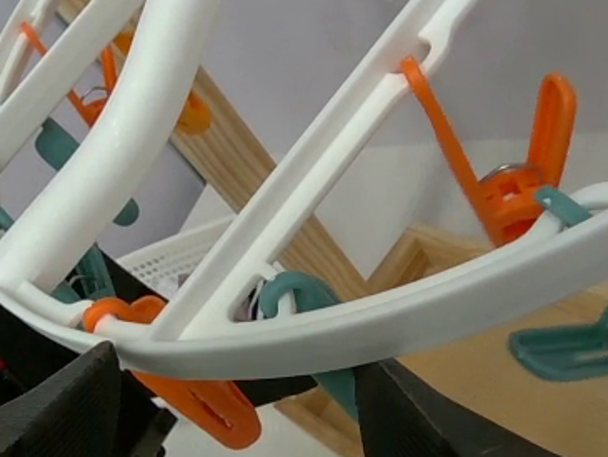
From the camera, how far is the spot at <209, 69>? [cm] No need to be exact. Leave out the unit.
89

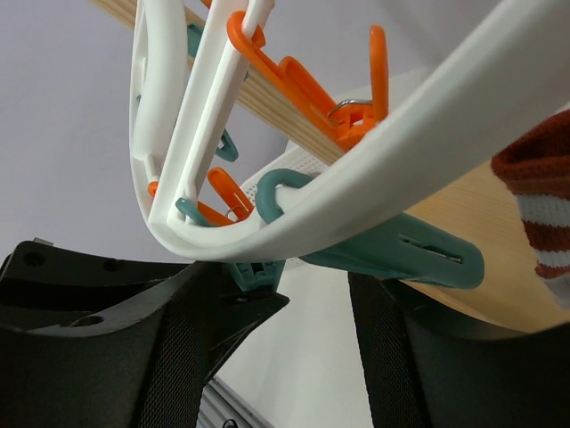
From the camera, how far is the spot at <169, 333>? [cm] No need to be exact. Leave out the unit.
8

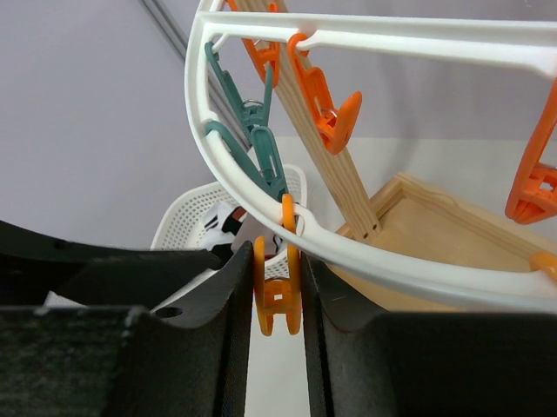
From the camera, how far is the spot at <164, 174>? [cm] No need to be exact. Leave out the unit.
82

